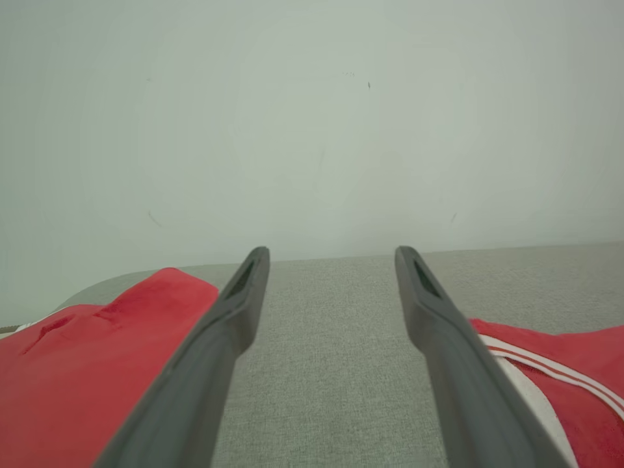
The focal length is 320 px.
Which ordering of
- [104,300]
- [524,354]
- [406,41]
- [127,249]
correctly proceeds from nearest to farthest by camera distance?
1. [524,354]
2. [104,300]
3. [406,41]
4. [127,249]

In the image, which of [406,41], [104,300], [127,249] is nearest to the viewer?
[104,300]

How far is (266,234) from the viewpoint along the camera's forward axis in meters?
0.592

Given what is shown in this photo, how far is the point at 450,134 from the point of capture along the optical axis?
1.776ft

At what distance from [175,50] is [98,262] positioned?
1.310ft

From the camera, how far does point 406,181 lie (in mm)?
568

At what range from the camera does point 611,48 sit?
1.634ft

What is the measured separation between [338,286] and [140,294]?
7.80 inches

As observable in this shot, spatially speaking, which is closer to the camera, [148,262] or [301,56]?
[301,56]

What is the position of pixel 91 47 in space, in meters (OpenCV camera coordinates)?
(-0.334, -0.283, 0.475)

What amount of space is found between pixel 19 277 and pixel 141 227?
0.862ft

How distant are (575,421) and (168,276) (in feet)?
1.060

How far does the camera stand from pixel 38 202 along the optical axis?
555 mm

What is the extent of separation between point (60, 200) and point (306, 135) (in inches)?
17.29

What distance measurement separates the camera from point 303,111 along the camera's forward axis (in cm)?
52.0

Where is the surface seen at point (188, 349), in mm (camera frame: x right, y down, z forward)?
(-27, 25, 71)

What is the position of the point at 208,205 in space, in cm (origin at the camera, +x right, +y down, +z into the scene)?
(-18.1, -5.1, 56.9)

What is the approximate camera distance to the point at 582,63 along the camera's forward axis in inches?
19.92

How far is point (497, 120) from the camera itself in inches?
21.09

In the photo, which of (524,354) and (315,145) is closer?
(524,354)

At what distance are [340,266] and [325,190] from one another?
188 millimetres

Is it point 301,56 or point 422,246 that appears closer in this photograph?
point 301,56

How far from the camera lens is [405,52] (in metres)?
0.494
